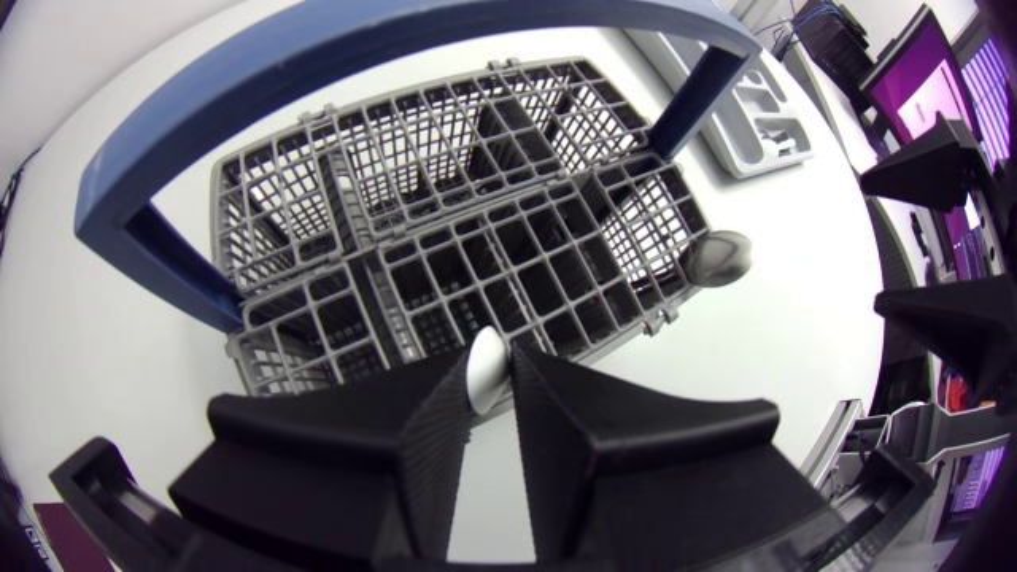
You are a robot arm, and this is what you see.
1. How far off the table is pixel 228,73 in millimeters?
~214 millimetres
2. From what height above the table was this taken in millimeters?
~247 millimetres
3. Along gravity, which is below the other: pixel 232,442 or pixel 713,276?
pixel 713,276
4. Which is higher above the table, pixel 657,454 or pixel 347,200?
pixel 657,454
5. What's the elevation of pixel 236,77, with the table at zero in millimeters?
~214 millimetres
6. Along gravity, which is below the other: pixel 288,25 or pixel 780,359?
pixel 780,359
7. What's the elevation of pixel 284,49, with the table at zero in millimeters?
~215 millimetres
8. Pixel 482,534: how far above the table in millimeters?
~0 millimetres
